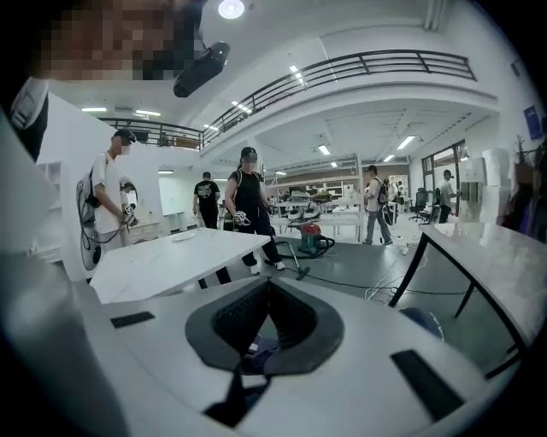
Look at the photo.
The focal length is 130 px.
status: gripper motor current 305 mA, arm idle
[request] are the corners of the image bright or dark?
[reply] dark, nearly black
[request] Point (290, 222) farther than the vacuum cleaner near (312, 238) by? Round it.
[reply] approximately 90 centimetres
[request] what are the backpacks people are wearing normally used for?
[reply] carrying things on your back
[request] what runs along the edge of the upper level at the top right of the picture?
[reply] a black metal railing
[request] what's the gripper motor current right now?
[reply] the gripper motor current is 305 mA.
